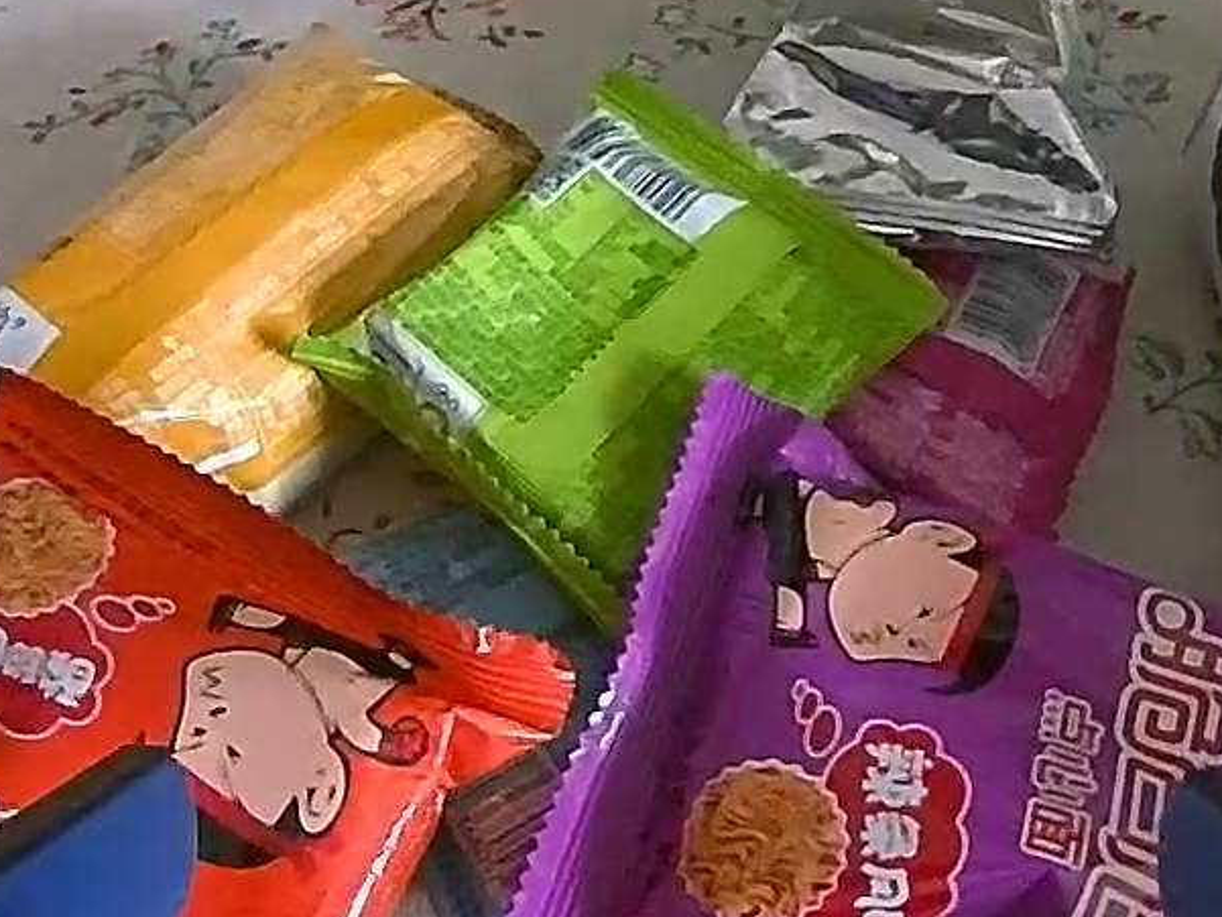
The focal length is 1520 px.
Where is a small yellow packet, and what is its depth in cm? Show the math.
Position in the image: (330, 181)
Opposite edges: (124, 183), (337, 460)
Size in pixels = sqrt((337 - 124)^2 + (460 - 183)^2) = 349 px
Physical size: about 5.6 cm
Depth = focal length * physical size / size in pixels = 1520 * 5.6 / 349 = 24.4 cm
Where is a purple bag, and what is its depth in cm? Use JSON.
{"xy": [873, 777], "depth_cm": 18.6}
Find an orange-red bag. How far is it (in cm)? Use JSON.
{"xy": [92, 604], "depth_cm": 18.1}
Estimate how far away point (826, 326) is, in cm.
23.4
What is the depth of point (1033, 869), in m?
0.18
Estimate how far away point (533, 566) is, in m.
0.23
